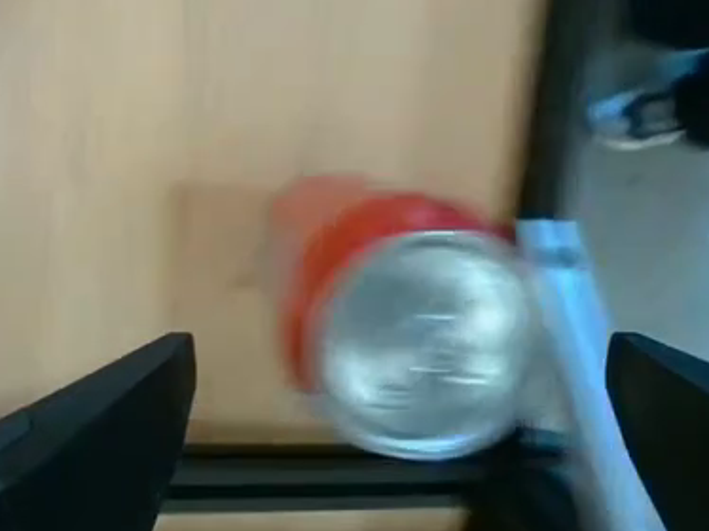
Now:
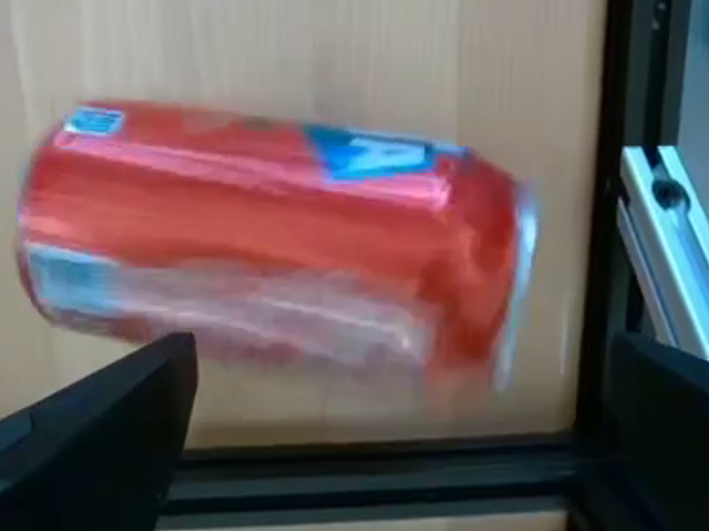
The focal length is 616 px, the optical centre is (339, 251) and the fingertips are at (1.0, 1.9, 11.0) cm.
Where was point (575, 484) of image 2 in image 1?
[478, 484]
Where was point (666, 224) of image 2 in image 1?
[566, 282]
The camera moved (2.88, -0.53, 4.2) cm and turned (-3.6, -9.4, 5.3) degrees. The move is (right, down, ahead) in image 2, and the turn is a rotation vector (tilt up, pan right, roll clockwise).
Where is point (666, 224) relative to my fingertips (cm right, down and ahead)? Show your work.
Match in image 1: (566, 282)
Lens distortion: small, but the parallax is too slight for a reliable depth
Estimated depth ≈ 19.9 cm
Right of the camera = (x - centre x) · depth / focal length = (666 - 339) · 19.9 / 616 = 10.6 cm
Down from the camera = (y - centre y) · depth / focal length = (224 - 251) · 19.9 / 616 = -0.9 cm
Offset = (right, down, depth) - fingertips = (10.6, -0.9, 19.9) - (1.0, 1.9, 11.0) = (9.6, -2.8, 8.9) cm
Between the fingers? no
